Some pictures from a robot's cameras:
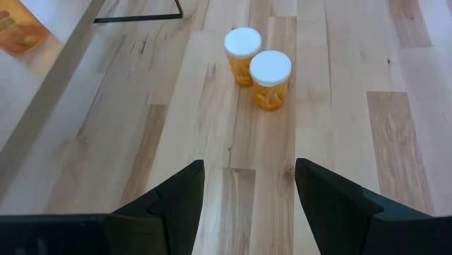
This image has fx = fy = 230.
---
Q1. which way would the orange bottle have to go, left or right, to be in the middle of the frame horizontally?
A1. right

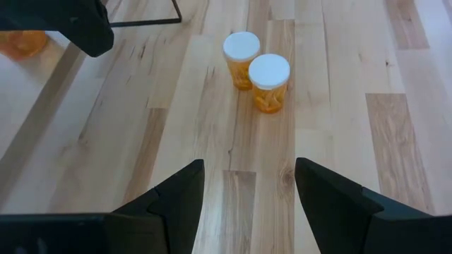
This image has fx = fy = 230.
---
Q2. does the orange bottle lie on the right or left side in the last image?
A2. left

